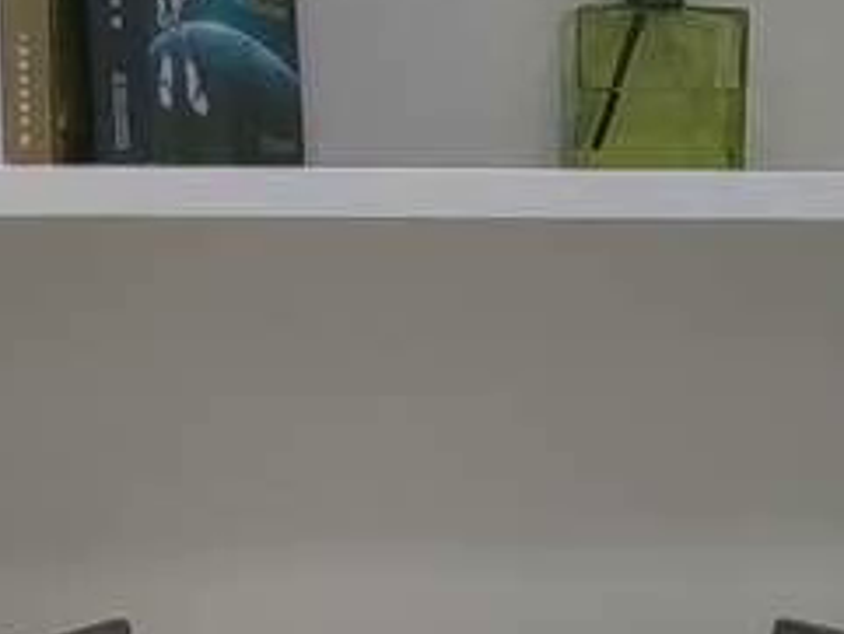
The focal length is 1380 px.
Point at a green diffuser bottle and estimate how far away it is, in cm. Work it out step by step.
Location: (653, 64)
Endpoints: (569, 59), (747, 59)
Apparent size = 747 − 569 = 178 px
Real size ≈ 9.3 cm
Depth = focal length × real size ÷ apparent size = 1380 × 9.3 ÷ 178 = 72.1 cm
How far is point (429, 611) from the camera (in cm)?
77.3
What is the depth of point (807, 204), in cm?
41.9
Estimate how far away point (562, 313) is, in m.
0.763
